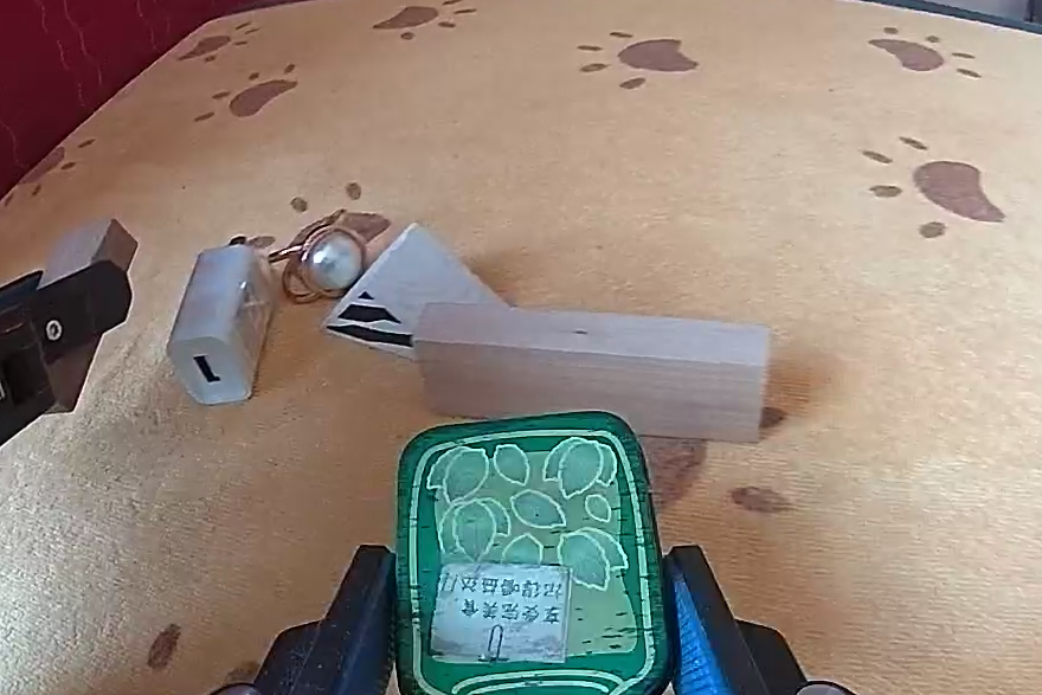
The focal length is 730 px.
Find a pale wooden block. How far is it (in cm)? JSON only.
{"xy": [671, 377], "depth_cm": 17.7}
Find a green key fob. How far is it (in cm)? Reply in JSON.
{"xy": [533, 649], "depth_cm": 10.3}
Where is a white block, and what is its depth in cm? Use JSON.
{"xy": [218, 334], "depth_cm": 19.8}
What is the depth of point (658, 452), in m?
0.189
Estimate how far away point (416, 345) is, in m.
0.186
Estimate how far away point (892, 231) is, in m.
0.238
